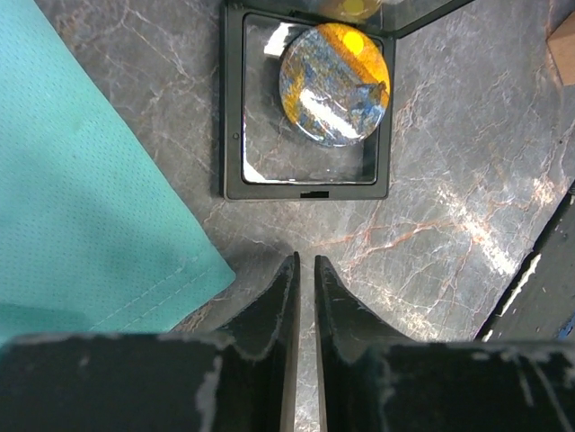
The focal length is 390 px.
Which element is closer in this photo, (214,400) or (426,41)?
(214,400)

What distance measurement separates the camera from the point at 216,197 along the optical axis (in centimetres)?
14.3

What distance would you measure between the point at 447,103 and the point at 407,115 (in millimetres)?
25

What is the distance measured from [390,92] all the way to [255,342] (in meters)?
0.119

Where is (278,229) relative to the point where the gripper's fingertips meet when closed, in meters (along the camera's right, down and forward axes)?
(-0.011, -0.014, 0.005)

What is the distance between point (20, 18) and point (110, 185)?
0.050 meters

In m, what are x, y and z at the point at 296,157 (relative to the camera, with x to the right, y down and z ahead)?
(0.004, -0.023, 0.153)

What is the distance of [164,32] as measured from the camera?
0.426 ft

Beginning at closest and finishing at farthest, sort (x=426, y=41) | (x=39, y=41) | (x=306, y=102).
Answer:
1. (x=39, y=41)
2. (x=306, y=102)
3. (x=426, y=41)

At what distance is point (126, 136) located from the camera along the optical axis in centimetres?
12.7

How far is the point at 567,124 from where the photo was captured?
0.219 m

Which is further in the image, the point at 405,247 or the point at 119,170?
the point at 405,247

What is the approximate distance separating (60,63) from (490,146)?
0.188 m

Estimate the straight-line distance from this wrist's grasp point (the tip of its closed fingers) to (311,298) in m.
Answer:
0.022

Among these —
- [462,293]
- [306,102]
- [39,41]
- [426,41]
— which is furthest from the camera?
[462,293]

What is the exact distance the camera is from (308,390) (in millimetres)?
170

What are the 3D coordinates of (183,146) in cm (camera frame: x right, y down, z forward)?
(-3.6, -2.4, 13.7)

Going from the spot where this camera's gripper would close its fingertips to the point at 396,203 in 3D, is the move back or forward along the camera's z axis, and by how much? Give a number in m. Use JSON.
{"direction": "forward", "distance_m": 0.027}

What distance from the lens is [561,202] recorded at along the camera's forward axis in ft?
0.756

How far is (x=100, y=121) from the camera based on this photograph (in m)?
0.123

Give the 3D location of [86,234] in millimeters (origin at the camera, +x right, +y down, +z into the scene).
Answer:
(-63, 6, 126)

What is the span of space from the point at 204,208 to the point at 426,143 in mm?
106

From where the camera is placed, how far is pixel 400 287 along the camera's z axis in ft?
0.600

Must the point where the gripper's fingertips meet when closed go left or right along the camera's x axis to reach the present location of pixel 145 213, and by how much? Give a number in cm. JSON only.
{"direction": "left", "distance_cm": 5.4}

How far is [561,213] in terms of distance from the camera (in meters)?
0.228

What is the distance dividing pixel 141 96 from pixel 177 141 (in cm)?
1.8

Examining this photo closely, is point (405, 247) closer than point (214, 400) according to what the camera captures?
No
